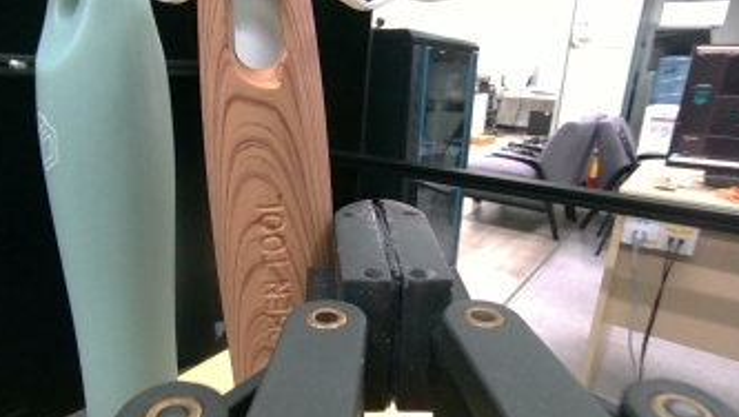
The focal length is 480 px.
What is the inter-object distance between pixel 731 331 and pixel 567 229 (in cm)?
217.3

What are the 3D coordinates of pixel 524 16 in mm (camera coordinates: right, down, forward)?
(1517, -1878, 4864)

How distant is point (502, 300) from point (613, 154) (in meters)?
1.304

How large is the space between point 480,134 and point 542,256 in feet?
7.909

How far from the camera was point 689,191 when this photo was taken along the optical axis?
4.392 ft

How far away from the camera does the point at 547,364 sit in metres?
0.063

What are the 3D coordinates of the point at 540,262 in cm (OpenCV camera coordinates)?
(98.8, 31.8, 283.2)

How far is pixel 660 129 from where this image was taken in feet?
13.947

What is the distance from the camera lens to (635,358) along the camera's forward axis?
6.310 ft

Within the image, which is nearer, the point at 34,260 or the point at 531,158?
the point at 34,260

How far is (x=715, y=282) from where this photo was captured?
1316 mm

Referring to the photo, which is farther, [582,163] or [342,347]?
[582,163]

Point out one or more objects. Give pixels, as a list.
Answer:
- wooden handle (267, 185)
- teal handle (105, 185)

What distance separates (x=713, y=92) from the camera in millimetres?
1486

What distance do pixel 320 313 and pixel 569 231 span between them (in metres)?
3.587

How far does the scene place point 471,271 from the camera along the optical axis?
8.788 ft

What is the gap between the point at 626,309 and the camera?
1455mm

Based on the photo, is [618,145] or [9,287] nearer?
[9,287]
